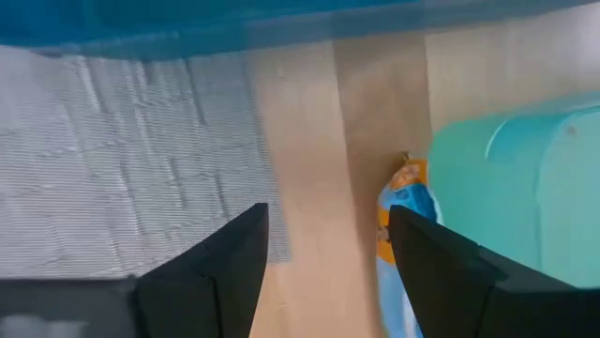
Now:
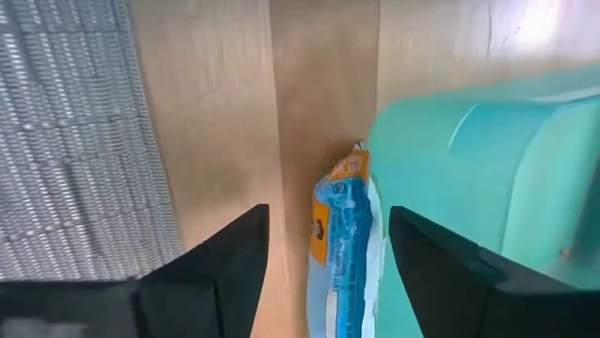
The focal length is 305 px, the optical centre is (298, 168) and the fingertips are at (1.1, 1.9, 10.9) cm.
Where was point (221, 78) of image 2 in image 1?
[303, 117]
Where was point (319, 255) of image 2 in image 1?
[389, 258]
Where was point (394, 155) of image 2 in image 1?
[449, 167]
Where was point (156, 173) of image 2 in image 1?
[269, 183]
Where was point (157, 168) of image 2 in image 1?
[269, 179]
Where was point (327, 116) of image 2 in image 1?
[387, 139]
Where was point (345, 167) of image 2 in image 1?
[403, 176]
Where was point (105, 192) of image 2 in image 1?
[236, 198]
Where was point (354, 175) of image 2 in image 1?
[413, 181]
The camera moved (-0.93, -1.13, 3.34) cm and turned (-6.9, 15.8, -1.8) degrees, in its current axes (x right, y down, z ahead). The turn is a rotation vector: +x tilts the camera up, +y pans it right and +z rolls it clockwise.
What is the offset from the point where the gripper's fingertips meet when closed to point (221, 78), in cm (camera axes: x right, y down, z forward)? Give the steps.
Same point in image 1: (303, 117)
Lens distortion: small
With the camera's turn undone = (303, 117) rotated by (6.9, -15.8, 1.8) degrees = (218, 74)
Parallax in y = 74 - 78 = -4 px, too small to triangulate
Estimated depth ~ 10.2 cm
Right of the camera = (x - centre x) * depth / focal length = (221 - 298) * 10.2 / 305 = -2.6 cm
Down from the camera = (y - centre y) * depth / focal length = (78 - 168) * 10.2 / 305 = -3.0 cm
From the fingertips = (right, down, depth) - fingertips = (-2.6, -3.0, 10.2) - (1.1, 1.9, 10.9) = (-3.7, -4.9, -0.7) cm
Would closing now pinch that exact spot? no
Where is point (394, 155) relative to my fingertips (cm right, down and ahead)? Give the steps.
Same point in image 1: (449, 167)
Lens distortion: small
With the camera's turn undone = (449, 167) rotated by (6.9, -15.8, 1.8) degrees = (356, 135)
Parallax in x = 356 - 394 = -38 px
Pixels from centre = 356 - 298 = 58 px
Depth = (focal length * move right - pixels from centre * move ahead) / parallax = (305 * (-0.93) - 58 * 3.34) / (-38) = (-283.65 - 193.72) / (-38) = -477.37 / (-38) = 12.6 cm
Right of the camera = (x - centre x) * depth / focal length = (394 - 298) * 12.6 / 305 = 4.0 cm
Down from the camera = (y - centre y) * depth / focal length = (155 - 168) * 12.6 / 305 = -0.5 cm
From the fingertips = (right, down, depth) - fingertips = (4.0, -0.5, 12.6) - (1.1, 1.9, 10.9) = (2.9, -2.4, 1.7) cm
Would closing now pinch that exact spot? no
